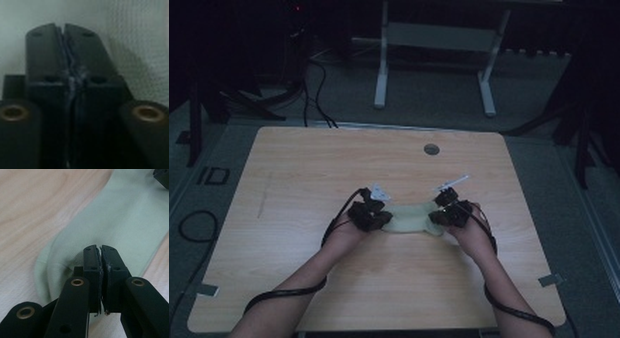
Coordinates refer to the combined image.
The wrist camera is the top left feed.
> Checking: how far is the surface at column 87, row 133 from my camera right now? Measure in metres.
~0.08 metres
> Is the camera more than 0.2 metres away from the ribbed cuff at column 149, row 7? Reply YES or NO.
NO
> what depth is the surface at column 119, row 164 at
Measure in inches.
~3 inches
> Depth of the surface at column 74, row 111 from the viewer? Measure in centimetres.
~8 centimetres
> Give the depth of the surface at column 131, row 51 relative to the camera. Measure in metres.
~0.11 metres
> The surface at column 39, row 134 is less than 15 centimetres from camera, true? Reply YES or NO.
YES
